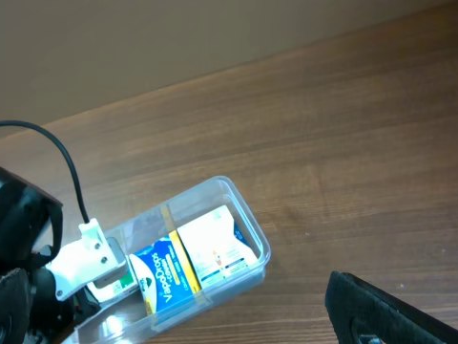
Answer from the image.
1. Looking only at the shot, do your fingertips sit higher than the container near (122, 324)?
Yes.
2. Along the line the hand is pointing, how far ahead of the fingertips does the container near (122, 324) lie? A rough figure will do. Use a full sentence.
The approach-axis offset between the TCP and the container is 230 millimetres.
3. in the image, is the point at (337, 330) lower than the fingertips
Yes.
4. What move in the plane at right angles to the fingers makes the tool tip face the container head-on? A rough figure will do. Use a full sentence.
In its own frame, the gripper should go toward the container by 90 millimetres left and 302 millimetres down.
